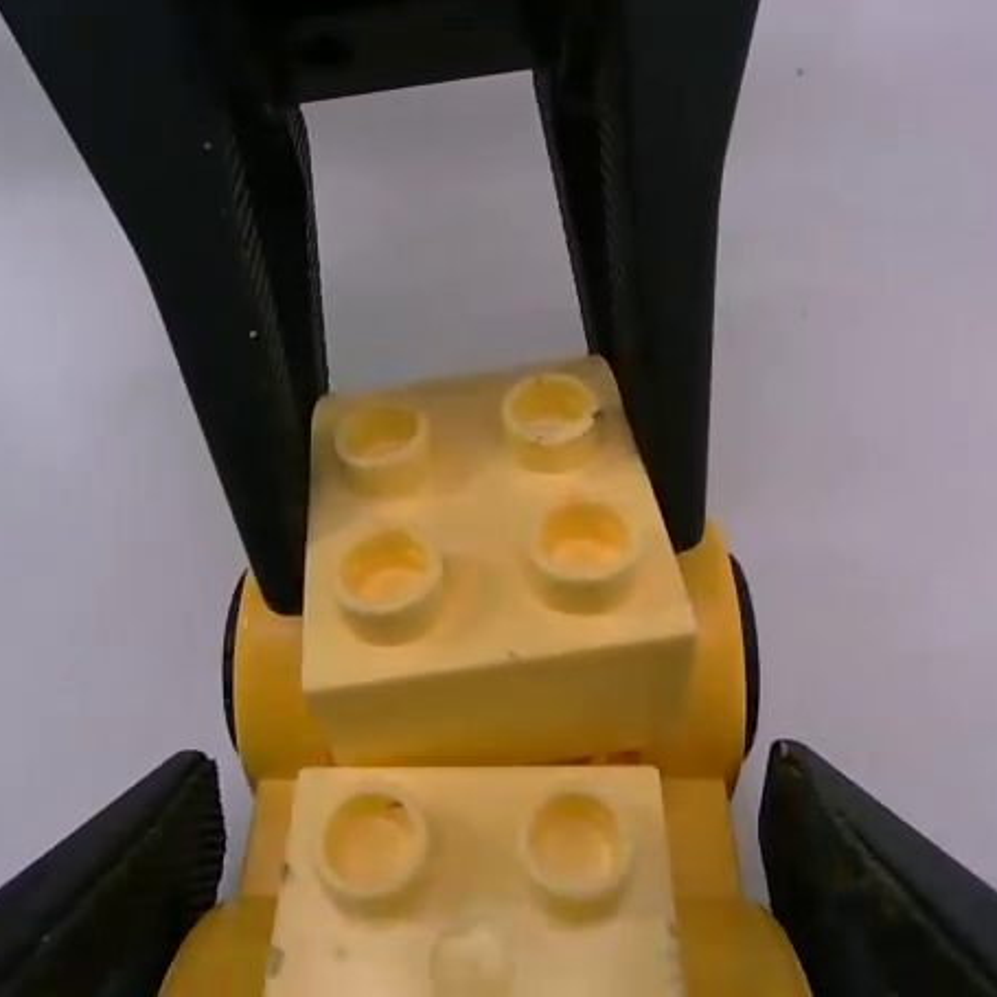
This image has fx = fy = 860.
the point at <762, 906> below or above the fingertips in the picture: Below
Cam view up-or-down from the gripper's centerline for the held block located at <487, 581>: Up
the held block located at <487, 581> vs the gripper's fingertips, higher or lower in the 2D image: Higher
